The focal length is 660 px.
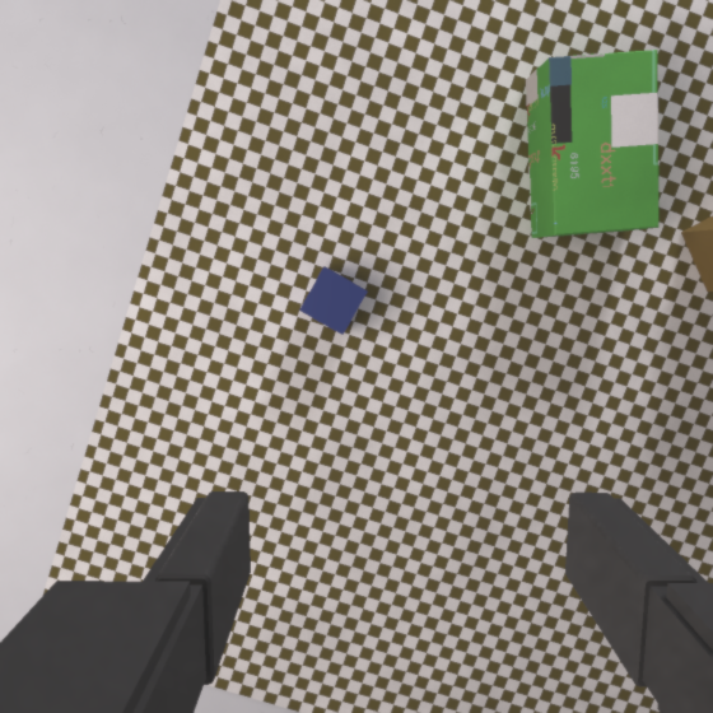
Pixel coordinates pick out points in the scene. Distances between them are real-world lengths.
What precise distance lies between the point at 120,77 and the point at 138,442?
216mm

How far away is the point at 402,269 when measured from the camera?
0.396m

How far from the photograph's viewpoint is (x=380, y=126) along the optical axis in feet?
1.259

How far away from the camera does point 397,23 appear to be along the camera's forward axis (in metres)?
0.376

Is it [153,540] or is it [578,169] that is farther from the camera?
[153,540]

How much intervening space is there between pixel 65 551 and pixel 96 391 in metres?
0.106

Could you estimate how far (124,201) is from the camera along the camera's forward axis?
386 millimetres

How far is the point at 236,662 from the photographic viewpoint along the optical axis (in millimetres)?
429

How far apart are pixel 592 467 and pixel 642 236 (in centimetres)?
14.7

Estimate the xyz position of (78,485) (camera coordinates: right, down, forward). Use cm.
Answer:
(-17.4, 8.1, 40.9)

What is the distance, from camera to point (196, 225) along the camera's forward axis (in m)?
0.389

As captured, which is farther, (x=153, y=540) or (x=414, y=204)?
(x=153, y=540)

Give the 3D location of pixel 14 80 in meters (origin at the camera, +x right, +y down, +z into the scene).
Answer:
(-0.195, -0.158, 0.375)

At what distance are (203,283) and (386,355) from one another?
0.119 meters

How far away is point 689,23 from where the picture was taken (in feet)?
1.249

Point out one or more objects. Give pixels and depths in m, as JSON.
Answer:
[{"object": "block", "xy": [332, 301], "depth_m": 0.369}, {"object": "box", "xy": [593, 144], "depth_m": 0.346}]

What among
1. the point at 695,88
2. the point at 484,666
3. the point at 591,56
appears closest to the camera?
the point at 591,56

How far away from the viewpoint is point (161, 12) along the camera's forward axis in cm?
37.2
